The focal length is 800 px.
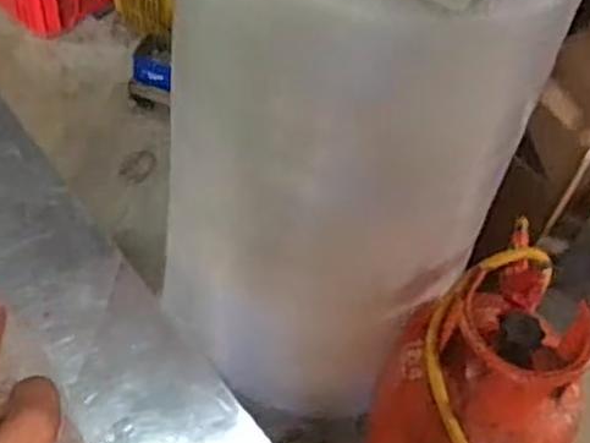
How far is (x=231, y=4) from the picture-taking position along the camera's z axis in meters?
0.953

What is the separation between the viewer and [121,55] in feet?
7.164

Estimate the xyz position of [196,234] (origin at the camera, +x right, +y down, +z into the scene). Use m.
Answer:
(-0.169, 0.019, 1.369)

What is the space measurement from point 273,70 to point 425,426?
0.603m

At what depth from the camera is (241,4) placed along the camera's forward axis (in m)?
0.950

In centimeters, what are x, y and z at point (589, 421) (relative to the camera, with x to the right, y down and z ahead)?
(66.5, 44.6, 185.4)

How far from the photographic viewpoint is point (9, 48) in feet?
7.171

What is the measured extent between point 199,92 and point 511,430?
0.656 meters

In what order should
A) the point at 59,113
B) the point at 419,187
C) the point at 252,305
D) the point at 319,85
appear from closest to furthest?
the point at 319,85, the point at 419,187, the point at 252,305, the point at 59,113

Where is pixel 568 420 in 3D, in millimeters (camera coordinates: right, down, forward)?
(411, 295, 1234)

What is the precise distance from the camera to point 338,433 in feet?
4.989

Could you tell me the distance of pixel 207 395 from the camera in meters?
0.819

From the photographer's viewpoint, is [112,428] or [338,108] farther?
[338,108]

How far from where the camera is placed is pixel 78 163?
226.9cm

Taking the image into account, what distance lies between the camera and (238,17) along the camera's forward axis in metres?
0.969

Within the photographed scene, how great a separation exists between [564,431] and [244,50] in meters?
0.745

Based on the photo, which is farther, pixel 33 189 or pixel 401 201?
pixel 401 201

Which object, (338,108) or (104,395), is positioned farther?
(338,108)

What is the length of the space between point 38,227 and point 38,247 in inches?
1.48

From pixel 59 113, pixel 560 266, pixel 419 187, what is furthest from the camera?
pixel 59 113

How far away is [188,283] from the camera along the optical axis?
150.4 centimetres

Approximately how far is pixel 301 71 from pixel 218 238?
425mm

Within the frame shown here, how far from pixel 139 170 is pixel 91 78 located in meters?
0.454
